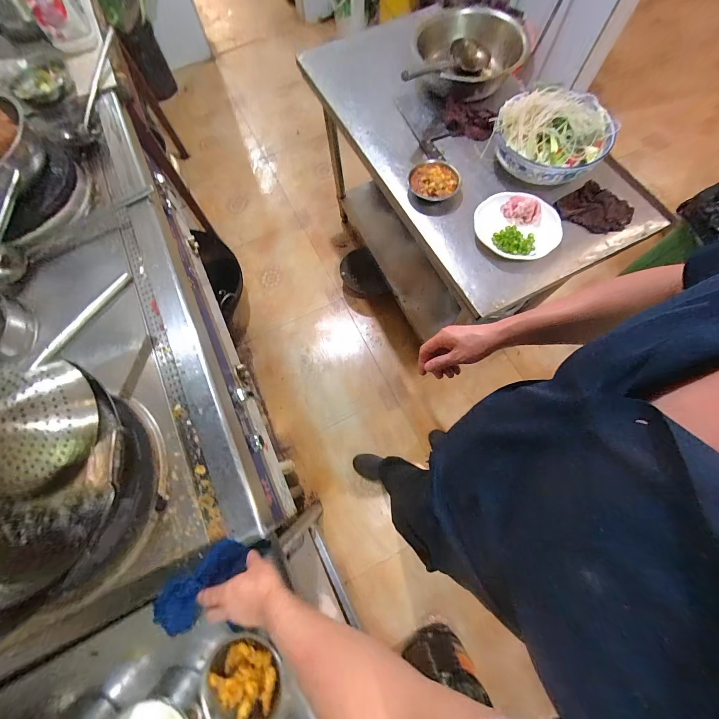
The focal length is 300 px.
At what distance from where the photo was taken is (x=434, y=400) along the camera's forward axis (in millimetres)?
1482

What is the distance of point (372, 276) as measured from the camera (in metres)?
1.734

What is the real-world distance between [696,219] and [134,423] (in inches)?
85.72

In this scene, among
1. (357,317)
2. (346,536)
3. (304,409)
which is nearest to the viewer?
(346,536)

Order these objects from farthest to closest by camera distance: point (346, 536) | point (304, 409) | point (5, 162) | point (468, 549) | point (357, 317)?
point (357, 317) > point (304, 409) > point (346, 536) > point (5, 162) > point (468, 549)

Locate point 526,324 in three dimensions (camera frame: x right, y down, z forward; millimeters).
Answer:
(251, -52, 458)

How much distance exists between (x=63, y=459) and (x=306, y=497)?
983 mm

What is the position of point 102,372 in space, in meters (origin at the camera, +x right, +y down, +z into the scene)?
(-0.700, 0.036, 0.827)

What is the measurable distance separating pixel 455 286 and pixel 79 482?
0.902 metres

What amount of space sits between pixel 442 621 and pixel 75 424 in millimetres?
1383

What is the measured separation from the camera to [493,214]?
0.882 meters

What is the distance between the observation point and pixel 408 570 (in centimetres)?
126.9

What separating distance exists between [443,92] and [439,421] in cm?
128.7

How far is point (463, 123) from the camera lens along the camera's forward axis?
102.9 centimetres

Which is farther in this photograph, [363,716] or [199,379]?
[199,379]

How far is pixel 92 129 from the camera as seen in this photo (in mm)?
1122

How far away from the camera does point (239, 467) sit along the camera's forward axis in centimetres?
64.8

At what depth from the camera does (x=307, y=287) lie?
1.834 metres

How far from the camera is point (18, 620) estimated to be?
48.3 cm

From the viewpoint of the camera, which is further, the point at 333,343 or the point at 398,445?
the point at 333,343

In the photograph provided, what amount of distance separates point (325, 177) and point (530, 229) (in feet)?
5.974

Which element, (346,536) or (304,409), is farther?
(304,409)

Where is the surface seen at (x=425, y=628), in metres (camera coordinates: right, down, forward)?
(0.252, 1.031, 1.162)
